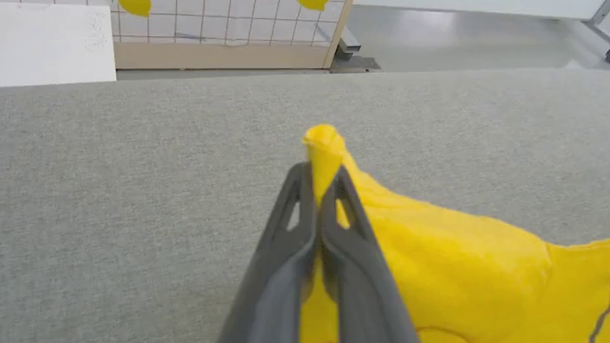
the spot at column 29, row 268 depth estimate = 19.5 cm.
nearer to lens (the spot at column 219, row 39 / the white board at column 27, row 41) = The white board at column 27, row 41.
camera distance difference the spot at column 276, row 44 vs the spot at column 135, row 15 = 15.8 cm.
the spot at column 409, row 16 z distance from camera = 131.7 cm.
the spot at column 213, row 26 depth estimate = 81.1 cm.
